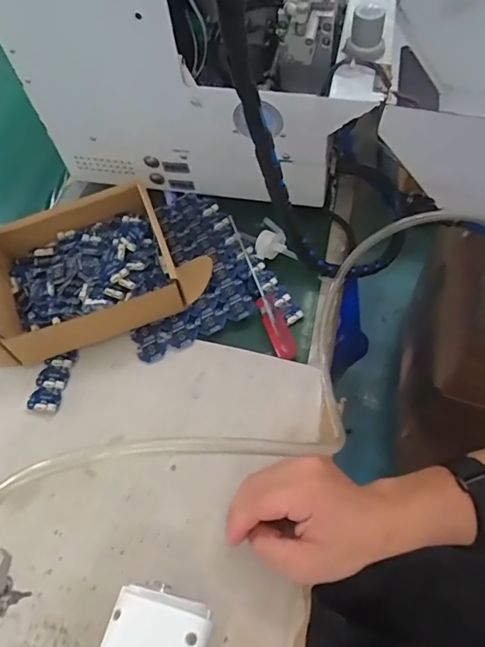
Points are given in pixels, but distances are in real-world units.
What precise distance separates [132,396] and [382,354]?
92.4 cm

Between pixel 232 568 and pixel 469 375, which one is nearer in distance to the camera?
pixel 232 568

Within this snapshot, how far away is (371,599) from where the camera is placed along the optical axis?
0.505 m

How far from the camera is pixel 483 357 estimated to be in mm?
601

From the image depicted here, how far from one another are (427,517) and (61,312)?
358mm

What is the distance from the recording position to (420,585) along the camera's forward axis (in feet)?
1.641

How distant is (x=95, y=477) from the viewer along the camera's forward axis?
426 millimetres

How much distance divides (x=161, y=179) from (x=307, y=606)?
16.93 inches

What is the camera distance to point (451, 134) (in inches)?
16.34

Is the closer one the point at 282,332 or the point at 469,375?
the point at 282,332

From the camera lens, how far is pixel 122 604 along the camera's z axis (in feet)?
1.066

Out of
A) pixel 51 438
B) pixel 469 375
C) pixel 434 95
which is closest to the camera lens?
pixel 51 438

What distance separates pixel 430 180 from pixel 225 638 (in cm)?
42.2

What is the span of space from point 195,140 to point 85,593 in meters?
0.404

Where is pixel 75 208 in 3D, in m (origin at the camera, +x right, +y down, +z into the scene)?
(-0.172, -0.121, 0.512)

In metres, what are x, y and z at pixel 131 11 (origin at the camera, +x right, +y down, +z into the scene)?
(-0.087, -0.247, 0.378)

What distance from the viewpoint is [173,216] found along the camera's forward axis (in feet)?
1.800

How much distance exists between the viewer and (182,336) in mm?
480

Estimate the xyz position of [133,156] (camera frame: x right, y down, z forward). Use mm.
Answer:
(-117, -181, 526)

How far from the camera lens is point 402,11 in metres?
0.544

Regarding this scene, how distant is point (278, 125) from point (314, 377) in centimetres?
23.4

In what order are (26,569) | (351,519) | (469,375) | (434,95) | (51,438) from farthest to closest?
1. (469,375)
2. (434,95)
3. (51,438)
4. (26,569)
5. (351,519)

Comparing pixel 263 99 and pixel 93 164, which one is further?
pixel 93 164
